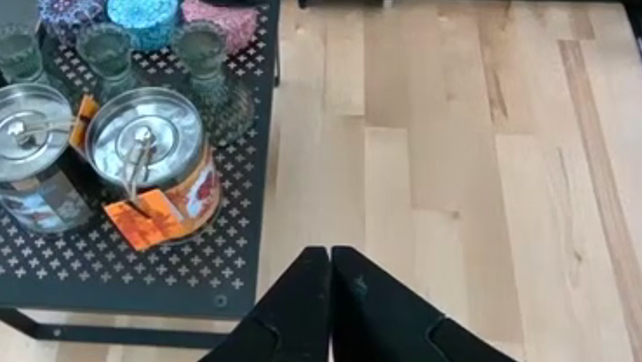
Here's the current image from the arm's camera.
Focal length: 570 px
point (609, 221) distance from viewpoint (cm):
58.9
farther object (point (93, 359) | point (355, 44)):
point (355, 44)
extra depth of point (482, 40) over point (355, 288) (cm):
61.7
